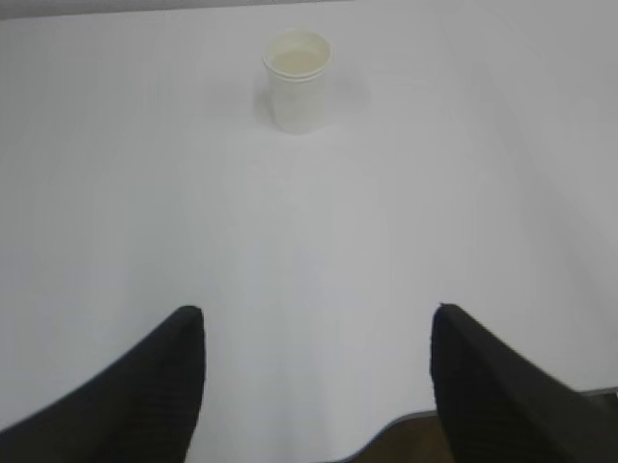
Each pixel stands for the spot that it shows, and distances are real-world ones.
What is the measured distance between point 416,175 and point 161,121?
0.276 m

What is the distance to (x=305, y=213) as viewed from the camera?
1.448 ft

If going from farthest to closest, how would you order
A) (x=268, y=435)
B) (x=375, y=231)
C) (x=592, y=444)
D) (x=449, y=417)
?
(x=375, y=231) > (x=268, y=435) > (x=449, y=417) > (x=592, y=444)

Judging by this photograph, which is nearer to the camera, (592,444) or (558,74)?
(592,444)

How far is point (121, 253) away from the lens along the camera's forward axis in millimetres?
415

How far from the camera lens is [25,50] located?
0.588m

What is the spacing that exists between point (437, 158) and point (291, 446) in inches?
11.93

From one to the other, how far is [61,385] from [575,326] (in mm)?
391

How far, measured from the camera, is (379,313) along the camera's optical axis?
0.381 m

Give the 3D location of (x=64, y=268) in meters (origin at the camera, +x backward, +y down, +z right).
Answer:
(-0.406, 0.045, -0.207)

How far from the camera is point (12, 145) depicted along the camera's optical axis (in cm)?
49.3

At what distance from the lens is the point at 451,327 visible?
4.03 inches

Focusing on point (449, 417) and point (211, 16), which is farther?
point (211, 16)

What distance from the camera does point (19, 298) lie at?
0.389m

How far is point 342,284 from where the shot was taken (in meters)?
0.398

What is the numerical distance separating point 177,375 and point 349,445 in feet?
0.877

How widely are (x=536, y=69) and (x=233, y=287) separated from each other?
1.449ft

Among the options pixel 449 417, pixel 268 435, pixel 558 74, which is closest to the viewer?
pixel 449 417

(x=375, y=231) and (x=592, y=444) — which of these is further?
(x=375, y=231)

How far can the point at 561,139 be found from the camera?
49.9cm

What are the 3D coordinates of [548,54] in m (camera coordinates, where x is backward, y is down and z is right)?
(-0.586, -0.197, 0.293)

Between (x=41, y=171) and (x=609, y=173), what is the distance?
0.559 m

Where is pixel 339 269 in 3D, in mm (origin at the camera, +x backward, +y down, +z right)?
(-406, 46, 26)
